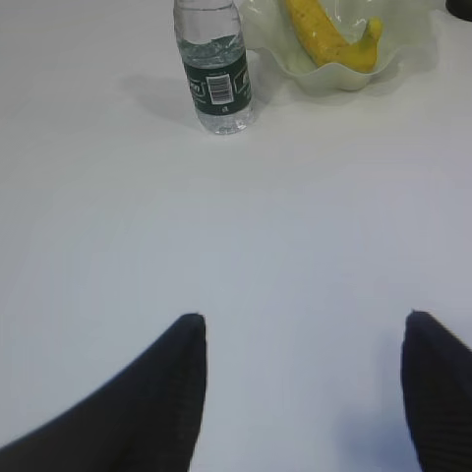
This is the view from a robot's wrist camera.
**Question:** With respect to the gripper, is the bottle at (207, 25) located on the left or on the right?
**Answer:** left

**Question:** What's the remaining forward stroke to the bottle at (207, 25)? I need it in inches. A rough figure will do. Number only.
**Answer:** 13

